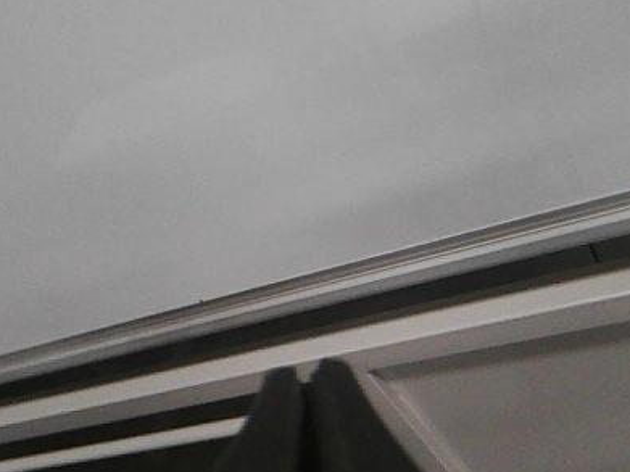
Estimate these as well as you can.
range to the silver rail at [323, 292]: 35 cm
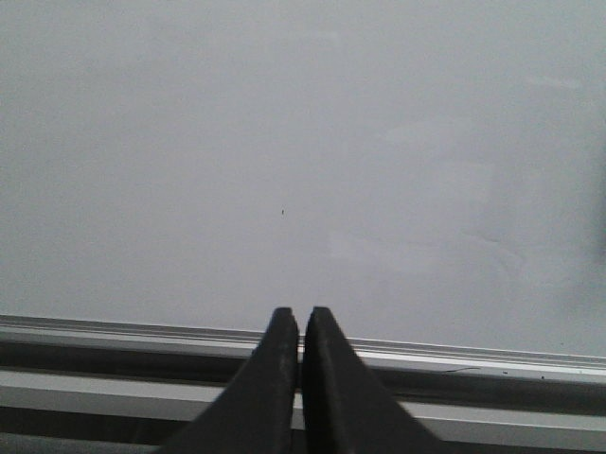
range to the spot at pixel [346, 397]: 7 cm
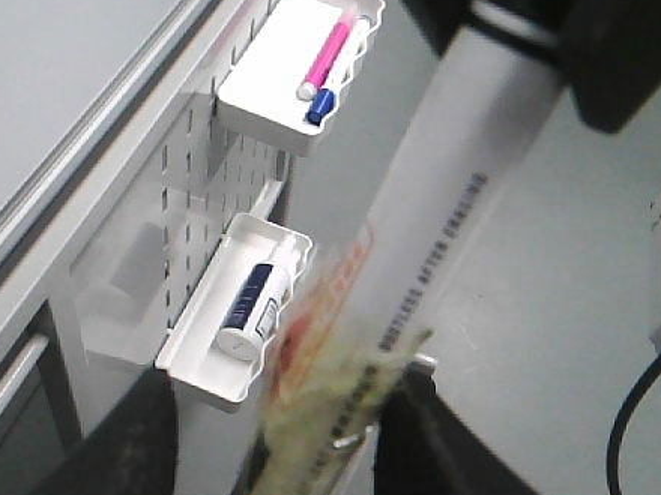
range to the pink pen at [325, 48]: 59 cm
